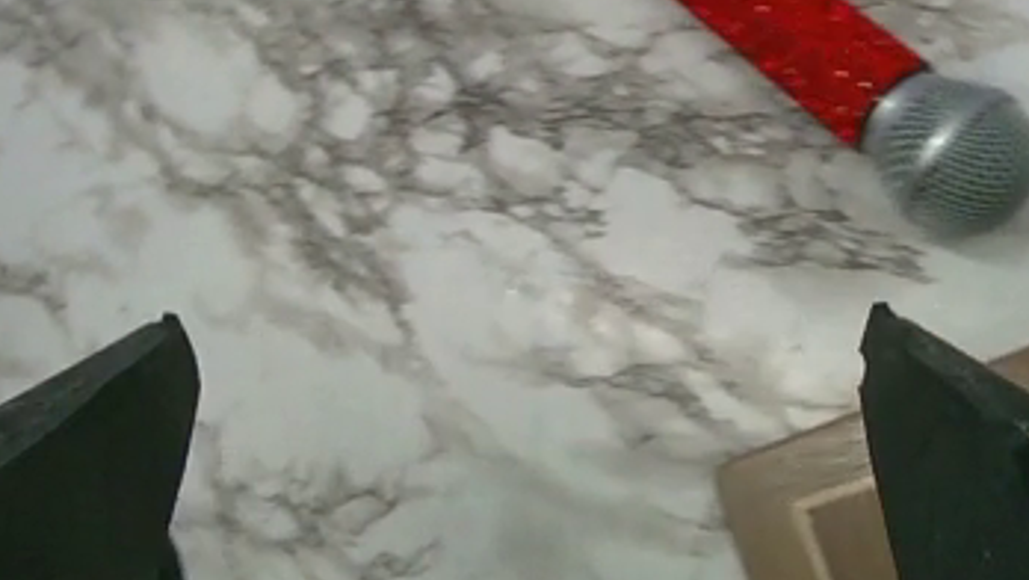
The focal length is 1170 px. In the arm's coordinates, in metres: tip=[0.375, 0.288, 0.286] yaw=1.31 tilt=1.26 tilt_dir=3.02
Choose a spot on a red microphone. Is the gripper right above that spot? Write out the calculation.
Red microphone: at (956, 146)
Where the gripper would land: (873, 517)
Offset right in the image ≈ 0.044 m
Offset up in the image ≈ 0.103 m
Image right, in the arm's axes = (cos(yaw), sin(yaw)) = (cos(1.31), sin(1.31)) = (0.258, 0.966)
Image up, in the arm's axes = (-sin(yaw), cos(yaw)) = (-0.966, 0.258)
Move = offset right * image right + offset up * image up = 0.044 * (0.258, 0.966) + 0.103 * (-0.966, 0.258) = (-0.088, 0.069) m
Goal = tip + move = (0.375, 0.288) + (-0.088, 0.069) = (0.287, 0.357) m
Distance to move = sqrt((-0.088)^2 + 0.069^2) = 0.112 m
Lined up (within 0.02 m)? 0.112 >= 0.02, so no
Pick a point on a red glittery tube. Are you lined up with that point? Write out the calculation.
Red glittery tube: at (773, 10)
Where the gripper would land: (873, 517)
Offset right in the image ≈ -0.011 m
Offset up in the image ≈ 0.168 m
Image right, in the arm's axes = (cos(yaw), sin(yaw)) = (cos(1.31), sin(1.31)) = (0.258, 0.966)
Image up, in the arm's axes = (-sin(yaw), cos(yaw)) = (-0.966, 0.258)
Move = offset right * image right + offset up * image up = -0.011 * (0.258, 0.966) + 0.168 * (-0.966, 0.258) = (-0.165, 0.033) m
Goal = tip + move = (0.375, 0.288) + (-0.165, 0.033) = (0.210, 0.321) m
Distance to move = sqrt((-0.165)^2 + 0.033^2) = 0.168 m
Lined up (within 0.02 m)? 0.168 >= 0.02, so no
